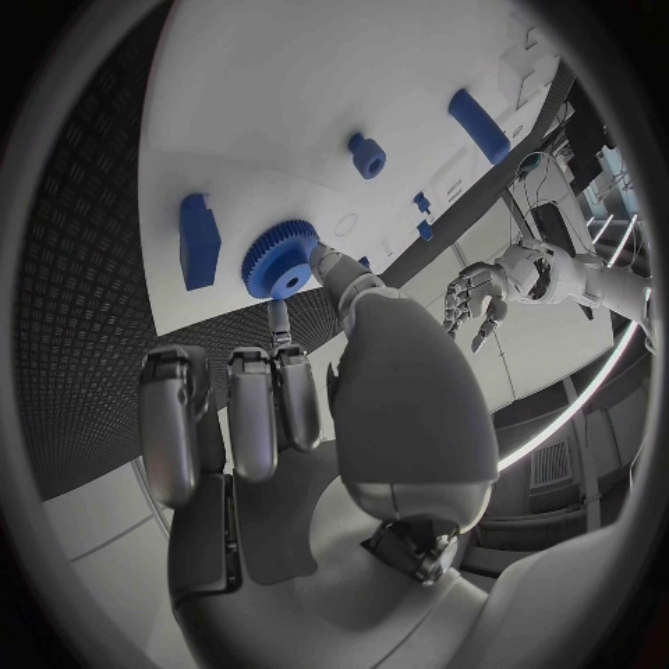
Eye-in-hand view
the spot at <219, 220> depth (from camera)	80 mm
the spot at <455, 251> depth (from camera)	1216 mm
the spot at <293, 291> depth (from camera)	149 mm
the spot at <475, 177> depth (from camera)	208 mm
